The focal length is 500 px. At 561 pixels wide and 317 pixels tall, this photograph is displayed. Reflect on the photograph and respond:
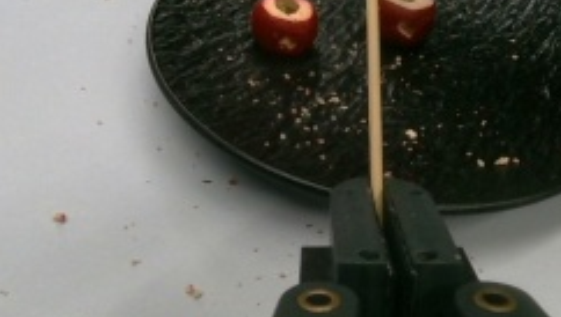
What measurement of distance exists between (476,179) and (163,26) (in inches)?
5.51

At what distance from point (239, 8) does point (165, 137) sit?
0.266ft

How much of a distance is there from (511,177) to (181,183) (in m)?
0.117

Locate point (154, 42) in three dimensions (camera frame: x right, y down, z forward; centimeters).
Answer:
(-4.9, -4.6, 20.8)

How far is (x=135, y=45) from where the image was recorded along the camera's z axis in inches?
9.72

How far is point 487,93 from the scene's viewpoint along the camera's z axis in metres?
0.216

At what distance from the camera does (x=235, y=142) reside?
0.171m

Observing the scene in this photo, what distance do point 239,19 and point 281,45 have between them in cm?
3.1

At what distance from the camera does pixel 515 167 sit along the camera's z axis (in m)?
0.175

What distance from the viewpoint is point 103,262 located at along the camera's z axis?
0.537ft

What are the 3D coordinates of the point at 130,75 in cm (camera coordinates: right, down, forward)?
(-6.5, -3.6, 23.0)

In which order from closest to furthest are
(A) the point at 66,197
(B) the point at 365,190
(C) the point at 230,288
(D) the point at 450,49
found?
(B) the point at 365,190 < (C) the point at 230,288 < (A) the point at 66,197 < (D) the point at 450,49

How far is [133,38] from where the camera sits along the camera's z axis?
25.1 cm

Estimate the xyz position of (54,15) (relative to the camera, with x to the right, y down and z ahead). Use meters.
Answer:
(-0.110, -0.070, 0.261)

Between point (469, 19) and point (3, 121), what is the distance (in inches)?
8.64

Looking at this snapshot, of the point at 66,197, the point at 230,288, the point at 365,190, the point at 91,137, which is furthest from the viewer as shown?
the point at 91,137

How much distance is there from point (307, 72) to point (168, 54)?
58mm

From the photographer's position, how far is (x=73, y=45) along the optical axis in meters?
0.245

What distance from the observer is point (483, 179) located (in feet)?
0.555

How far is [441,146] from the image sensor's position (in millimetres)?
188

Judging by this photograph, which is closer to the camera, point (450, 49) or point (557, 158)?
point (557, 158)

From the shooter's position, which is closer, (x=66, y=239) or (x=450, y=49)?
(x=66, y=239)

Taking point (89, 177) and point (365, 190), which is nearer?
point (365, 190)
